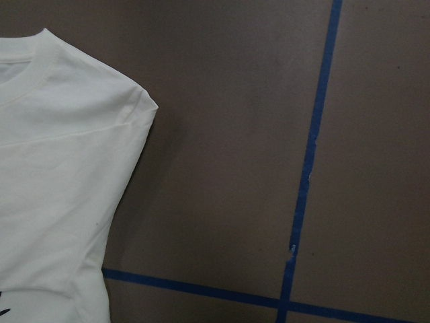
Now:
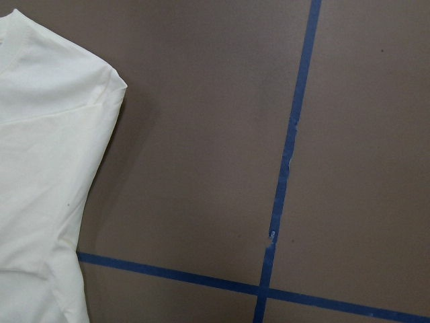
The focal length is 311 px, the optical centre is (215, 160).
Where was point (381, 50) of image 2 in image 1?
[396, 68]
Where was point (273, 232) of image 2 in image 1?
[294, 245]
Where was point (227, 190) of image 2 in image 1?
[249, 206]
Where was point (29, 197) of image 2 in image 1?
[53, 215]
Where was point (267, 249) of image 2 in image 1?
[287, 262]
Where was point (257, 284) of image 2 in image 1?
[278, 297]
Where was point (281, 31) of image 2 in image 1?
[298, 51]
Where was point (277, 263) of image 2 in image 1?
[298, 276]
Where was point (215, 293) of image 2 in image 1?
[238, 307]
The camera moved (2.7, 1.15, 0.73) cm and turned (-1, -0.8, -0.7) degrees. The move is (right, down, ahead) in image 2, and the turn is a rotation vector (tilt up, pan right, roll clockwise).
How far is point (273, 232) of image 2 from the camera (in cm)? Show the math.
In image 1: (294, 245)
Lens distortion: small
Corrected for the turn = (294, 245) rotated by (1, 0.8, 0.7) degrees = (297, 240)
Disparity in x = 297 - 273 = 24 px
Pixels from centre = 297 - 215 = 82 px
Depth = (focal length * move right - pixels from centre * move ahead) / disparity = (311 * 2.7 - 82 * 0.73) / 24 = (839.7 - 59.86) / 24 = 779.84 / 24 = 32.5 cm
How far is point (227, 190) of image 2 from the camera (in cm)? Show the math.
In image 1: (249, 206)
Lens distortion: small
Corrected for the turn = (249, 206) rotated by (1, 0.8, 0.7) degrees = (253, 201)
Disparity in x = 253 - 227 = 26 px
Pixels from centre = 253 - 215 = 38 px
Depth = (focal length * move right - pixels from centre * move ahead) / disparity = (311 * 2.7 - 38 * 0.73) / 26 = (839.7 - 27.74) / 26 = 811.96 / 26 = 31.2 cm
